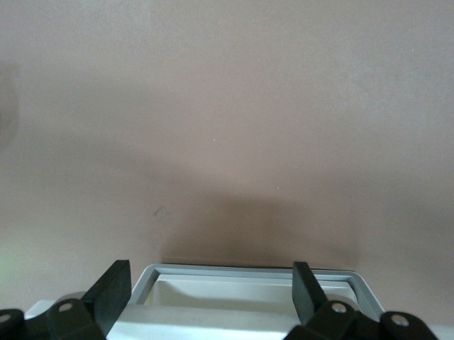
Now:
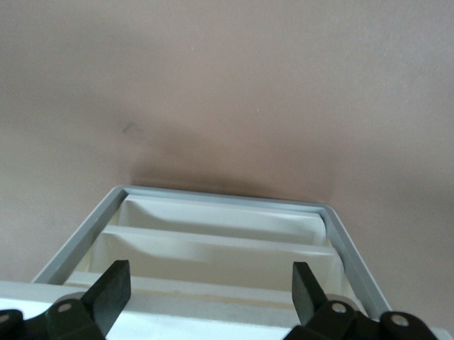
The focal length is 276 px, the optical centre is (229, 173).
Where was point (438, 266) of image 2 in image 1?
out of view
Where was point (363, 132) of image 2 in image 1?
[379, 200]
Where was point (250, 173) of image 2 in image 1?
[275, 245]
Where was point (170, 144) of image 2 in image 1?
[197, 224]
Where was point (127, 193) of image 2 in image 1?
[158, 273]
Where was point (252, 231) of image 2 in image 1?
[281, 304]
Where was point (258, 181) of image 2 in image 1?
[283, 253]
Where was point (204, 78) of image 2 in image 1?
[226, 164]
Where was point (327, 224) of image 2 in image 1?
[358, 293]
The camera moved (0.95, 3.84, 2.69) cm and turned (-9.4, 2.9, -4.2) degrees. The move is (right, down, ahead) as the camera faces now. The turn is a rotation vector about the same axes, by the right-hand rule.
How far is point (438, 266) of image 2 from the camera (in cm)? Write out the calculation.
Match in image 1: out of view, so can't triangulate
Depth by eye: about 39.2 cm
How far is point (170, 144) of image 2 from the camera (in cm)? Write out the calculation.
Match in image 1: (197, 224)
Lens distortion: small
Without the rotation = (197, 224) rotated by (9.4, -2.9, 4.2) degrees = (181, 175)
Parallax in y = 175 - 144 = 31 px
Pixels from centre = 175 - 173 = 2 px
Depth = (focal length * move down - pixels from centre * move ahead) / parallax = (276 * 3.84 - 2 * 2.69) / 31 = (1059.84 - 5.38) / 31 = 1054.46 / 31 = 34.0 cm
